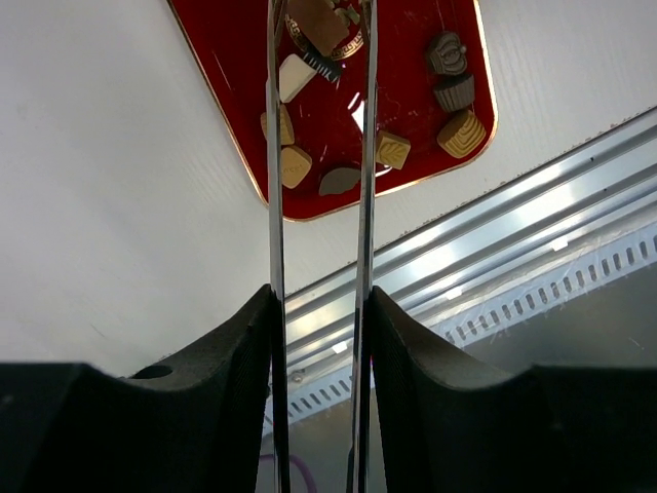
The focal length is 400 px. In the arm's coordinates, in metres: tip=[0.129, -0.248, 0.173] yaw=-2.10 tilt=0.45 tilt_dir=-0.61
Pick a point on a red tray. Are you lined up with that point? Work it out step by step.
Red tray: at (224, 31)
Spot straight below the gripper: (314, 184)
Error right in the picture ≈ -0.055 m
Error up in the picture ≈ 0.099 m
Picture right, in the arm's axes = (cos(yaw), sin(yaw)) = (cos(-2.10), sin(-2.10)) = (-0.505, -0.863)
Picture up, in the arm's axes = (-sin(yaw), cos(yaw)) = (0.863, -0.505)
Move = error right * picture right + error up * picture up = -0.055 * (-0.505, -0.863) + 0.099 * (0.863, -0.505) = (0.113, -0.003) m
Goal = tip + move = (0.129, -0.248) + (0.113, -0.003) = (0.242, -0.251) m
Distance to move = sqrt(0.113^2 + (-0.003)^2) = 0.113 m
Lined up (within 0.02 m)? 0.113 >= 0.02, so no
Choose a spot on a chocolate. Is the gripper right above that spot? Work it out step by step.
Chocolate: at (455, 92)
Spot straight below the gripper: (314, 184)
Error right in the picture ≈ 0.090 m
Error up in the picture ≈ 0.064 m
Picture right, in the arm's axes = (cos(yaw), sin(yaw)) = (cos(-2.10), sin(-2.10)) = (-0.505, -0.863)
Picture up, in the arm's axes = (-sin(yaw), cos(yaw)) = (0.863, -0.505)
Move = error right * picture right + error up * picture up = 0.090 * (-0.505, -0.863) + 0.064 * (0.863, -0.505) = (0.010, -0.110) m
Goal = tip + move = (0.129, -0.248) + (0.010, -0.110) = (0.139, -0.358) m
Distance to move = sqrt(0.010^2 + (-0.110)^2) = 0.110 m
Lined up (within 0.02 m)? 0.110 >= 0.02, so no
